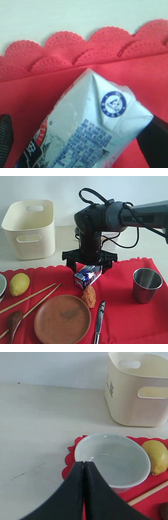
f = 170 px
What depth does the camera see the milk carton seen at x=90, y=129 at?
97 mm
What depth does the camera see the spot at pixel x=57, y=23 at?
136 mm
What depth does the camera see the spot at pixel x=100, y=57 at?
138 mm
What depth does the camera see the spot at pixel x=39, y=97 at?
139 mm
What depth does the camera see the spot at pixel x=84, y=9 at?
136 mm
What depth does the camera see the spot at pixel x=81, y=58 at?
137 mm
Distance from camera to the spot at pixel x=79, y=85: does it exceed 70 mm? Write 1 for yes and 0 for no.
1
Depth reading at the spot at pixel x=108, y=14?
137 mm
